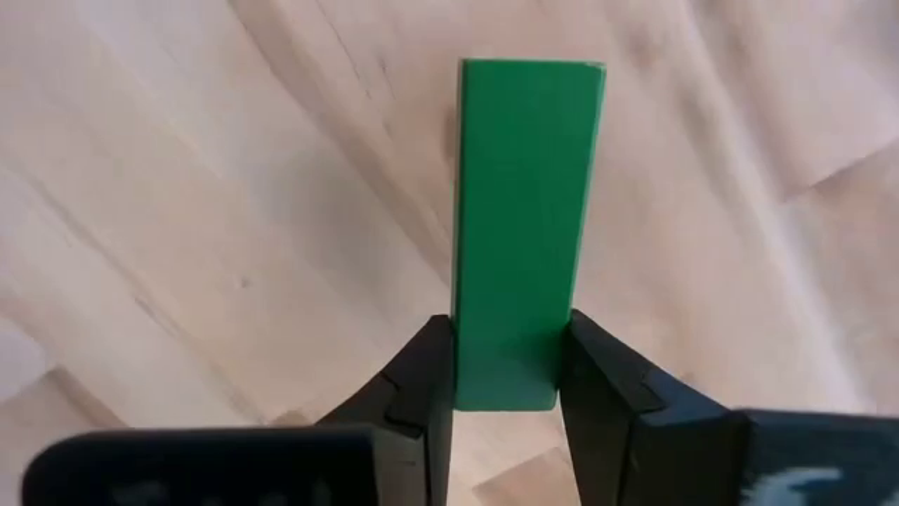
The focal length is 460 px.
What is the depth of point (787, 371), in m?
0.158
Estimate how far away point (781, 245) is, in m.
0.141
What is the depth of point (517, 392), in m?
0.099
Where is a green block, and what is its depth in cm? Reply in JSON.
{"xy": [528, 100], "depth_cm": 8.0}
